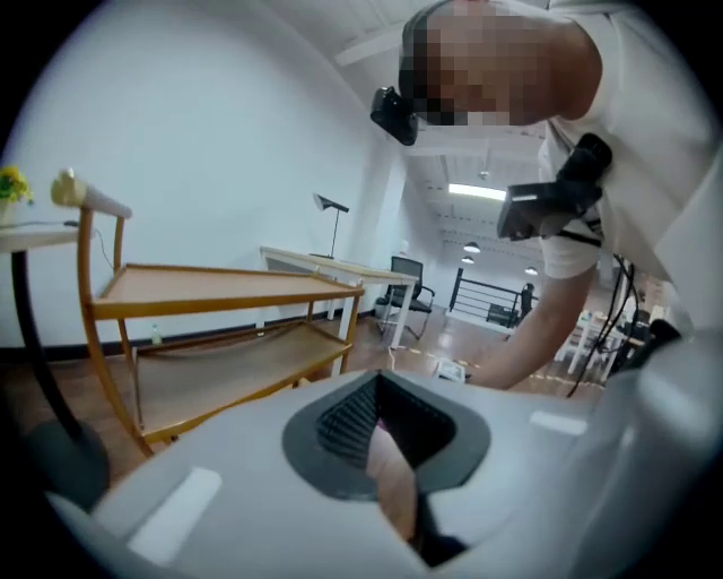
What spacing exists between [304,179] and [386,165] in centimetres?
116.7

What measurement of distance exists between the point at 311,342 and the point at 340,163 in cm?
171.0

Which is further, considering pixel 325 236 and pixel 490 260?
pixel 490 260

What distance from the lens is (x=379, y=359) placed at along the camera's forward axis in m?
1.306

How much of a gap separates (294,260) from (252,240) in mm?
475

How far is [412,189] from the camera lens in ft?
9.852

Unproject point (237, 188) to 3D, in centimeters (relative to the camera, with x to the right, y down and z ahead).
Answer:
(-82.3, -65.9, 87.0)

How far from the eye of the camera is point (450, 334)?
2.163 metres

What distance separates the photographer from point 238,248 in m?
1.001

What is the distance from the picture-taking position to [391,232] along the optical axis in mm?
2188

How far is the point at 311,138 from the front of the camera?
1.134 metres

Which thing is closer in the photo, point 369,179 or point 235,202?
point 235,202

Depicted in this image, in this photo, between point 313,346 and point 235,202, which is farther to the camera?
point 235,202

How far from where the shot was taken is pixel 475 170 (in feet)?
7.385

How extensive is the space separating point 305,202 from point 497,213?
4.221 m

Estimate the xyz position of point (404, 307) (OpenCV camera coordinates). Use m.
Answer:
(0.344, 0.151, 1.392)

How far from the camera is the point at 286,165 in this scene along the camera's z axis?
1.076 meters

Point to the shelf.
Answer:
(215, 283)
